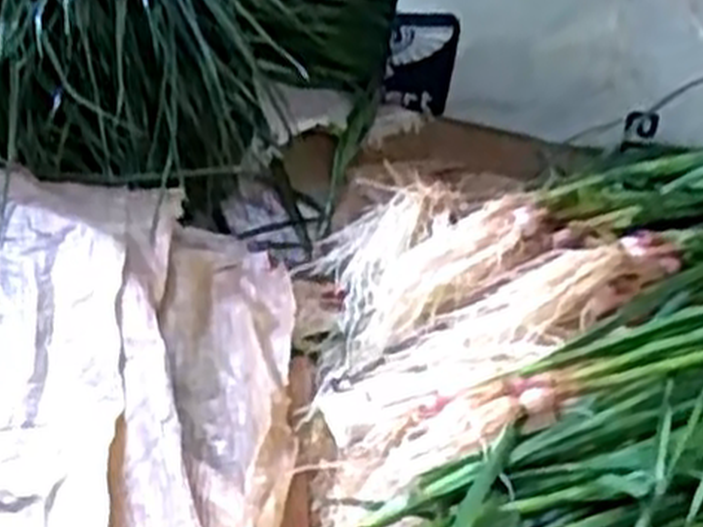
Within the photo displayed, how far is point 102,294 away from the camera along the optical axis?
0.815m

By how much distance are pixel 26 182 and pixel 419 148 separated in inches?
18.85

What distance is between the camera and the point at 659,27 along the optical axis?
122.6 centimetres

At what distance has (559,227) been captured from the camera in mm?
817

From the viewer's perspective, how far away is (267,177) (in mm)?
1077

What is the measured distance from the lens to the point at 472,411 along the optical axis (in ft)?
1.991

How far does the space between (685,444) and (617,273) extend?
192 mm

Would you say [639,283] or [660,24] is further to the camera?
[660,24]

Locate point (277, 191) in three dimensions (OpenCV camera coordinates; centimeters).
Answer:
(-7.1, -6.9, 107.8)

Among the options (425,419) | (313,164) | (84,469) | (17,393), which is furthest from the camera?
(313,164)

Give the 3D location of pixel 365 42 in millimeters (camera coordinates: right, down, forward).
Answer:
(13, -235, 1224)

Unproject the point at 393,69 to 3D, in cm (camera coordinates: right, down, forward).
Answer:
(4.3, -20.8, 123.6)

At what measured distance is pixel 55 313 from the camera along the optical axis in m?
0.807

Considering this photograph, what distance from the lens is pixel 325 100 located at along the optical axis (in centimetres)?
123.9

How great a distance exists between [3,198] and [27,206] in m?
0.024

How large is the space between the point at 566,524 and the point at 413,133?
0.762 meters

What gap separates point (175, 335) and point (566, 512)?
1.235ft

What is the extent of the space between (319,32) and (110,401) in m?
0.601

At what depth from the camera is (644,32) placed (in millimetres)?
1227

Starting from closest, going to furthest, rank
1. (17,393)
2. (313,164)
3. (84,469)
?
(84,469) → (17,393) → (313,164)

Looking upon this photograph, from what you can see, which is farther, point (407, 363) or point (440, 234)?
point (440, 234)

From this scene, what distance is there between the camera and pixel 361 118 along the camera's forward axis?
124.7 cm
